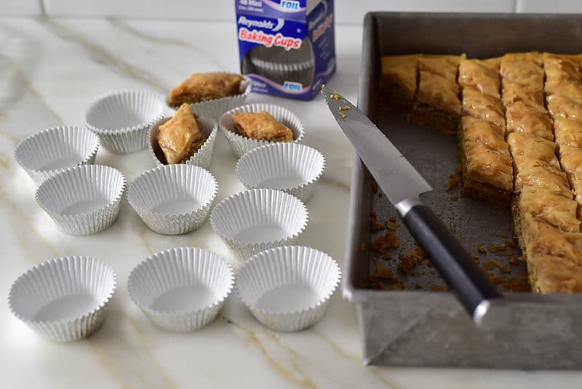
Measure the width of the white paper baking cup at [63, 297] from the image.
0.050 m
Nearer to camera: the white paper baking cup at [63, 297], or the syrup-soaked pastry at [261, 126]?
the white paper baking cup
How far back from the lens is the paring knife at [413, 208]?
0.507 m
